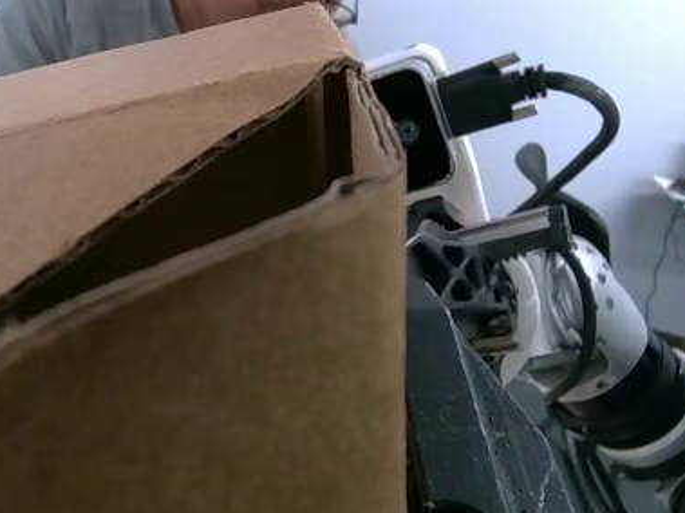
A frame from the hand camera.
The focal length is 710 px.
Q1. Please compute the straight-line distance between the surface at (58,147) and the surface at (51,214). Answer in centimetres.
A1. About 0.8 cm.

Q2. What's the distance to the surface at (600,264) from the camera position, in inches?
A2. The depth is 12.7 in.

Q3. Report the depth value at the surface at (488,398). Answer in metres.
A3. Its depth is about 0.073 m.

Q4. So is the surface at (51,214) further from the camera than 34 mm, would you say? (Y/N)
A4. Y

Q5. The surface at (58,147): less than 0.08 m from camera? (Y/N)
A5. Y

